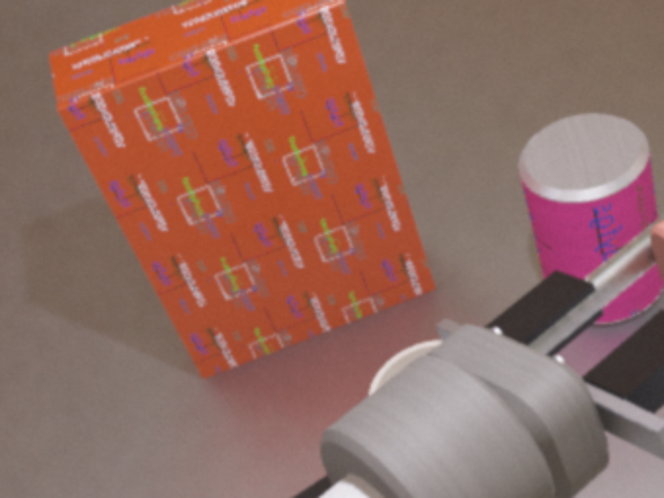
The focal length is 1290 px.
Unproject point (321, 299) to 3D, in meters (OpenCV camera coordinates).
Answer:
(-0.007, 0.032, 0.820)

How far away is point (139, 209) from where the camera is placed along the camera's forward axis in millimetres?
744

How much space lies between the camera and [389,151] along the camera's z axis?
760 mm

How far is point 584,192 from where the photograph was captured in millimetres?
705

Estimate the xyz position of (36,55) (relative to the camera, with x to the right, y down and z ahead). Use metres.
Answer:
(-0.267, -0.174, 1.193)

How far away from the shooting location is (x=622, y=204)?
71.1 cm

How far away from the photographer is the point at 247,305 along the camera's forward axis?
0.808 meters

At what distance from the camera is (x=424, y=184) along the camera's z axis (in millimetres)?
917

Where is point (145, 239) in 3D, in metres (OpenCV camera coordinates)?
(-0.108, -0.005, 0.758)

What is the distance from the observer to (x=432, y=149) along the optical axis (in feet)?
3.093

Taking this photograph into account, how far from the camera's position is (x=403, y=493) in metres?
0.408

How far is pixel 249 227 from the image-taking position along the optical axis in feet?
2.528
